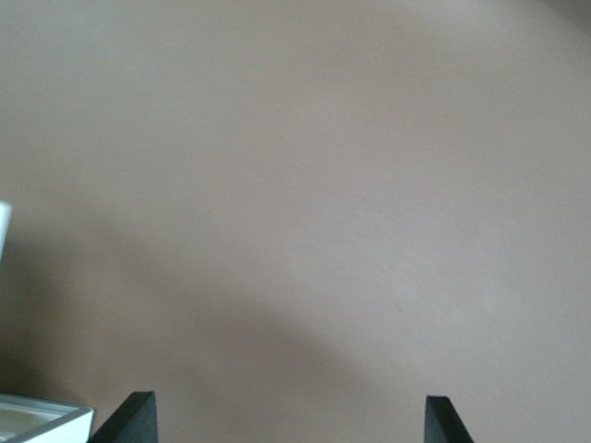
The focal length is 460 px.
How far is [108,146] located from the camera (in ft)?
1.52

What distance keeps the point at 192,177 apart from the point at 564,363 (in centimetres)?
37.8

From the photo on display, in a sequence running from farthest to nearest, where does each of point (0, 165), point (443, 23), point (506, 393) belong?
point (0, 165)
point (443, 23)
point (506, 393)

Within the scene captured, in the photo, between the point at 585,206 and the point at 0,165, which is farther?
the point at 0,165

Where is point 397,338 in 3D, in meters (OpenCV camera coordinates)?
(0.091, 0.104, 0.401)

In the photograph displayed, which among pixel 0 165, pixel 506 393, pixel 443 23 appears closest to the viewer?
pixel 506 393

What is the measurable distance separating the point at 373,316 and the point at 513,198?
0.17m

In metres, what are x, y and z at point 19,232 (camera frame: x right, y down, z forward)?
(-0.269, 0.012, 0.463)

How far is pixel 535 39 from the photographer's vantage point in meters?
0.42

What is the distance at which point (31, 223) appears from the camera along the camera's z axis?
18.24 inches

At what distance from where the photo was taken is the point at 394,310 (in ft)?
1.33

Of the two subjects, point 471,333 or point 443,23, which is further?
point 443,23

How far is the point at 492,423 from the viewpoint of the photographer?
381 mm

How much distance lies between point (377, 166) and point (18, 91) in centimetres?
37.0

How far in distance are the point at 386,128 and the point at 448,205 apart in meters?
0.09

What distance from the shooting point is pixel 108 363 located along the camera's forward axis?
43.4 cm

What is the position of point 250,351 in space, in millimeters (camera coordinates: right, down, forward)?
(-41, 119, 418)

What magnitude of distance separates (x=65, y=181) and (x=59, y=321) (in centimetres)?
13.6

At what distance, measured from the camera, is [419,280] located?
40.5 centimetres

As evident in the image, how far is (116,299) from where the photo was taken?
0.44 meters

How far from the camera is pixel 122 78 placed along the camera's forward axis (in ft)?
1.55

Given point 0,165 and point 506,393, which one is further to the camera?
point 0,165

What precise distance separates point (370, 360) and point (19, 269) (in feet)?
1.14
